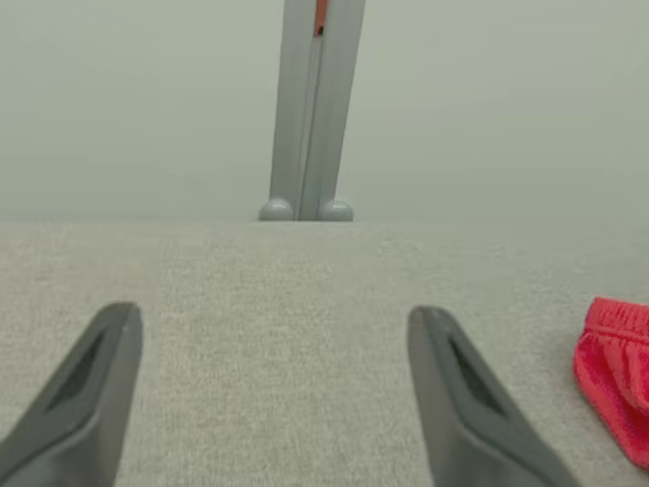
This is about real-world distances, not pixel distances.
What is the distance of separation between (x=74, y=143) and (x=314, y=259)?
1.293 feet

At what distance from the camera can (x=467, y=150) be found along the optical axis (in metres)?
0.779

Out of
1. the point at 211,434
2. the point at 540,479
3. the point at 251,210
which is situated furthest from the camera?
the point at 251,210

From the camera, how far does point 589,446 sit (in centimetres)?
27.0

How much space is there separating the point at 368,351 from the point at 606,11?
1.905 ft

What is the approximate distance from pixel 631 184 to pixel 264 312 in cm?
67.1

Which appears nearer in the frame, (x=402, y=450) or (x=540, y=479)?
(x=540, y=479)

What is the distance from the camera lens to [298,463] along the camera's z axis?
0.792ft

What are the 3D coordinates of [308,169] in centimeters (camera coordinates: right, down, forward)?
(-1.9, -8.2, 75.1)

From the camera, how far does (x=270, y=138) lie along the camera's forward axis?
72.0cm

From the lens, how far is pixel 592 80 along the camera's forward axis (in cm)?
77.1

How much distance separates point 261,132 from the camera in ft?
2.344

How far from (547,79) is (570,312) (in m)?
0.459

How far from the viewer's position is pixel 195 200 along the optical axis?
2.404ft

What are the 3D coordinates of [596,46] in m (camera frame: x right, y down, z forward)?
(0.285, -0.207, 0.751)

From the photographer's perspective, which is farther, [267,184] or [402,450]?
[267,184]

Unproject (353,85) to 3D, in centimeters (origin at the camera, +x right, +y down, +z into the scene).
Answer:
(2.9, -16.4, 71.3)

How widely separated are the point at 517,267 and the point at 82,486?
36.3cm

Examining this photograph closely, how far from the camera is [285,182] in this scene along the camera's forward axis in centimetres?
75.1

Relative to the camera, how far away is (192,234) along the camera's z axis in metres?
0.403

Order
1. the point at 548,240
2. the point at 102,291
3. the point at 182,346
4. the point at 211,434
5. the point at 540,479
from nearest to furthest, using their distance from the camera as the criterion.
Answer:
the point at 540,479, the point at 211,434, the point at 182,346, the point at 102,291, the point at 548,240

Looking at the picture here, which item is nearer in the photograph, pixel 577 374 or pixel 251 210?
pixel 577 374

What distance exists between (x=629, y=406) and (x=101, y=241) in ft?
0.924
